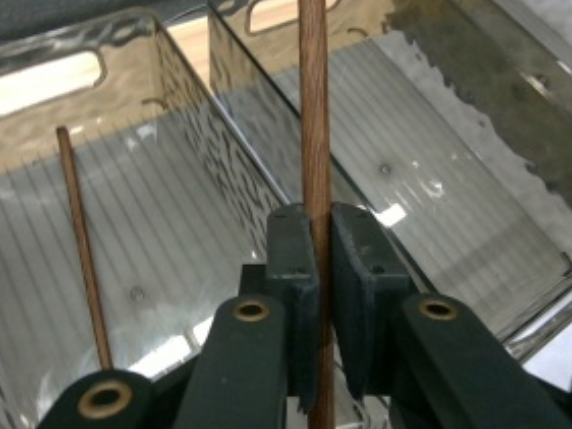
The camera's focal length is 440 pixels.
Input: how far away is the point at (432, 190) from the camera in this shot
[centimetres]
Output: 31.5 centimetres
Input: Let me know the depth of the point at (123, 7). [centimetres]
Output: 128.4 centimetres
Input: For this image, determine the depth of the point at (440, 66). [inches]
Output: 13.0 inches
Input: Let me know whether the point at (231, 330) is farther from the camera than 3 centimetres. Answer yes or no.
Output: yes
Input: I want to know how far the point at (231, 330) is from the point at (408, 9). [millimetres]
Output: 335 millimetres
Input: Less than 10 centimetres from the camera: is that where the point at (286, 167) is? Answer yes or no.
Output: no
